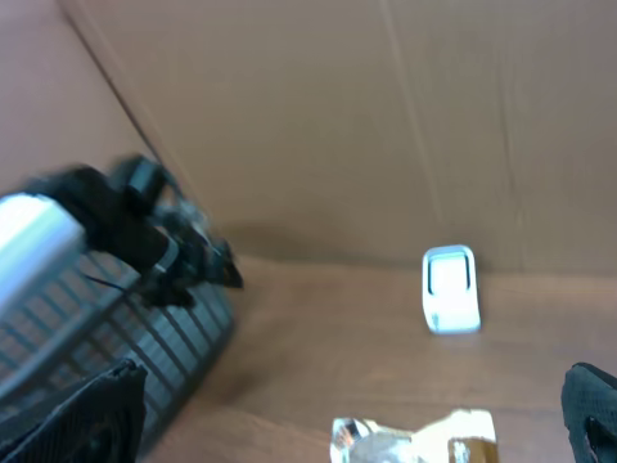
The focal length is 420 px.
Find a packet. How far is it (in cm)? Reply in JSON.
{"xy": [458, 439], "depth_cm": 53.2}
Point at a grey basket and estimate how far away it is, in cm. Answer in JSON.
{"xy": [82, 326], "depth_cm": 58.5}
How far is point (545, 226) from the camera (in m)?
0.693
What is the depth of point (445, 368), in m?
0.657
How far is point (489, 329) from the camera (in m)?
0.690
